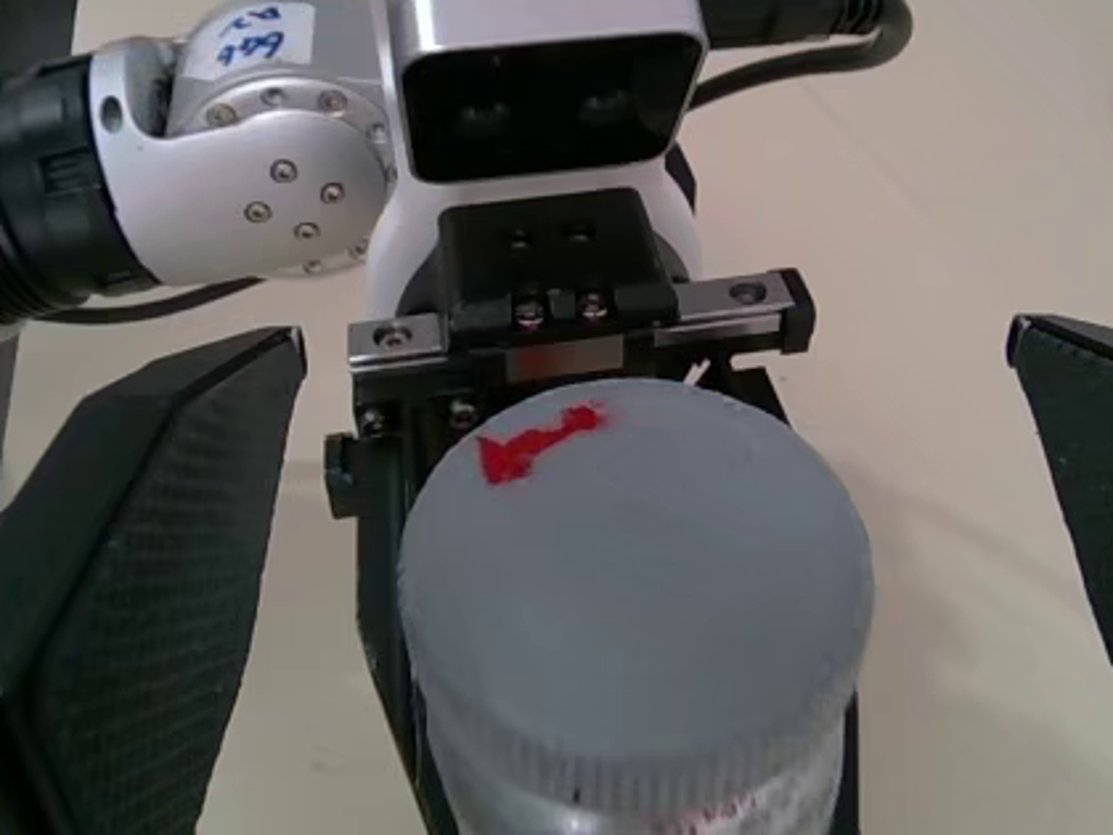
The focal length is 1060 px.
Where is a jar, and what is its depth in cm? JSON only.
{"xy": [637, 799], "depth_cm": 8.9}
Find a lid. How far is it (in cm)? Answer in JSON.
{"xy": [637, 600], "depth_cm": 9.8}
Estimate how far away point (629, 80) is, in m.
0.15
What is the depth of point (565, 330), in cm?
15.9
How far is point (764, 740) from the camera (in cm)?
9.0
